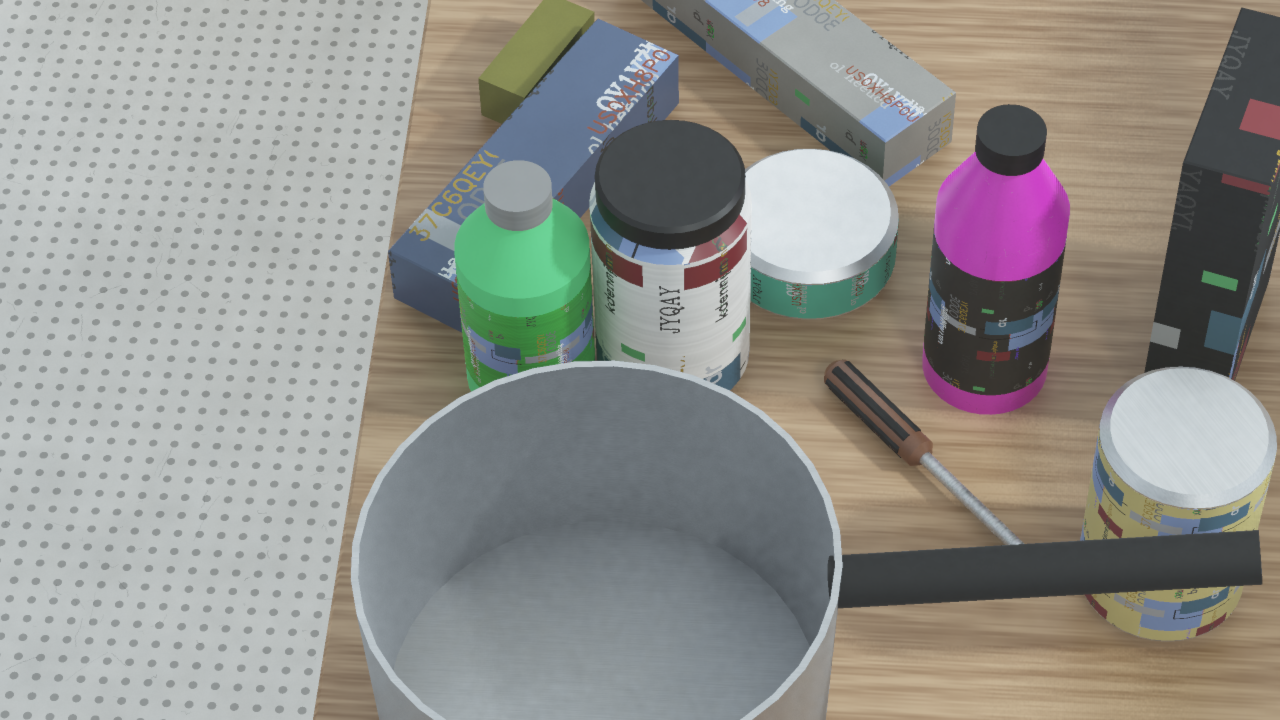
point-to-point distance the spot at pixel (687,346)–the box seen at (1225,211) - 0.25 metres
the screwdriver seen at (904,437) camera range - 1.40 metres
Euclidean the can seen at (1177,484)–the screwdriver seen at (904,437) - 0.17 metres
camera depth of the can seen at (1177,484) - 1.27 metres
